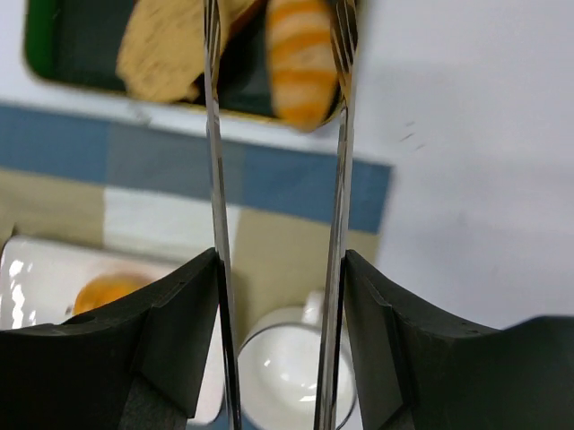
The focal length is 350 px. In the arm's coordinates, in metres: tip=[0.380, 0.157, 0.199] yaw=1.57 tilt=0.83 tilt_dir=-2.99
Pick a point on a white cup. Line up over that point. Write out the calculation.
White cup: at (278, 358)
Spot straight below the gripper: (322, 223)
Gap right in the picture ≈ -0.043 m
Gap up in the picture ≈ -0.133 m
Picture right, in the arm's axes = (cos(yaw), sin(yaw)) = (cos(1.57), sin(1.57)) = (0.001, 1.000)
Picture up, in the arm's axes = (-sin(yaw), cos(yaw)) = (-1.000, 0.001)
Move = gap right * picture right + gap up * picture up = -0.043 * (0.001, 1.000) + (-0.133) * (-1.000, 0.001) = (0.133, -0.043) m
Target = tip + move = (0.380, 0.157) + (0.133, -0.043) = (0.513, 0.114) m
Distance to move = sqrt(0.133^2 + (-0.043)^2) = 0.140 m
Already lined up (within 0.02 m)? 0.140 >= 0.02, so no
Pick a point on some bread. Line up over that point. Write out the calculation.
Bread: at (301, 67)
Spot straight below the gripper: (322, 223)
Gap right in the picture ≈ -0.012 m
Gap up in the picture ≈ 0.126 m
Picture right, in the arm's axes = (cos(yaw), sin(yaw)) = (cos(1.57), sin(1.57)) = (0.001, 1.000)
Picture up, in the arm's axes = (-sin(yaw), cos(yaw)) = (-1.000, 0.001)
Move = gap right * picture right + gap up * picture up = -0.012 * (0.001, 1.000) + 0.126 * (-1.000, 0.001) = (-0.126, -0.012) m
Target = tip + move = (0.380, 0.157) + (-0.126, -0.012) = (0.254, 0.145) m
Distance to move = sqrt((-0.126)^2 + (-0.012)^2) = 0.127 m
Already lined up (within 0.02 m)? 0.127 >= 0.02, so no
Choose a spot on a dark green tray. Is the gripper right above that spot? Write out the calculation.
Dark green tray: at (74, 36)
Spot straight below the gripper: (322, 223)
Gap right in the picture ≈ -0.242 m
Gap up in the picture ≈ 0.182 m
Picture right, in the arm's axes = (cos(yaw), sin(yaw)) = (cos(1.57), sin(1.57)) = (0.001, 1.000)
Picture up, in the arm's axes = (-sin(yaw), cos(yaw)) = (-1.000, 0.001)
Move = gap right * picture right + gap up * picture up = -0.242 * (0.001, 1.000) + 0.182 * (-1.000, 0.001) = (-0.182, -0.242) m
Target = tip + move = (0.380, 0.157) + (-0.182, -0.242) = (0.198, -0.085) m
Distance to move = sqrt((-0.182)^2 + (-0.242)^2) = 0.303 m
Lined up (within 0.02 m)? 0.303 >= 0.02, so no
